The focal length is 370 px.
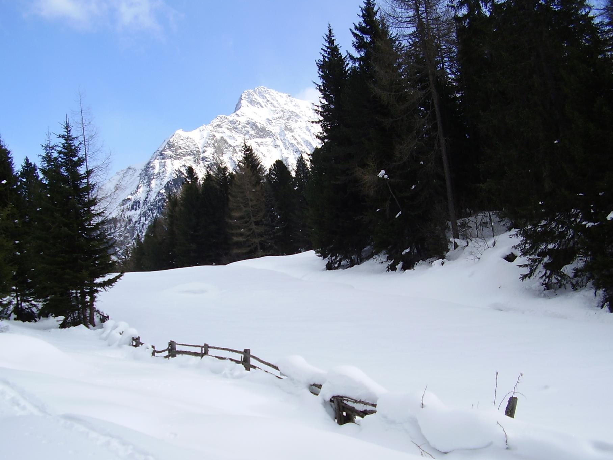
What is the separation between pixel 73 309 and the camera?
16727 millimetres

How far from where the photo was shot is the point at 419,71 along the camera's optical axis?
63.1 ft

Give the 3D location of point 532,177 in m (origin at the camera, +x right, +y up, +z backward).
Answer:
(7.91, 1.82, -12.86)

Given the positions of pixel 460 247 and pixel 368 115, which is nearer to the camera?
pixel 460 247

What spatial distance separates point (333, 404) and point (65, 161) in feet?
58.2

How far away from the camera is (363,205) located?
23.8 metres

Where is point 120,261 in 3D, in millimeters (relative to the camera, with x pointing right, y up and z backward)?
(-27522, -4669, -54694)

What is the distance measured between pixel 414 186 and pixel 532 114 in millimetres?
6956

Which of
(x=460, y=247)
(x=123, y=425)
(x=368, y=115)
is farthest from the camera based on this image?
(x=368, y=115)

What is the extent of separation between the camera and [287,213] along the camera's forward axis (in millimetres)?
45626

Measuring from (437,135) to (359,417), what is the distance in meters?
16.6

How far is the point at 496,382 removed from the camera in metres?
6.55

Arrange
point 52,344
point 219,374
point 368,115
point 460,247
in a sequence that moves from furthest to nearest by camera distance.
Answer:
1. point 368,115
2. point 460,247
3. point 52,344
4. point 219,374

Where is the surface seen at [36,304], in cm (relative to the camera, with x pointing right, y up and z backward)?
(-1493, -413, -2041)

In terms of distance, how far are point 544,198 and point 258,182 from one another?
122ft

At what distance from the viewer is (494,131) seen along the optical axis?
15901mm

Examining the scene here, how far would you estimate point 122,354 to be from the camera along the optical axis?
12.0 metres

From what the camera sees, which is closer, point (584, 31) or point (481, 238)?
point (584, 31)

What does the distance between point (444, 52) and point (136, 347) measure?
2019 centimetres

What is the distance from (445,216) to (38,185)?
19.9 meters

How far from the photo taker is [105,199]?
18417 mm

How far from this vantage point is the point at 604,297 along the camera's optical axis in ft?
33.2
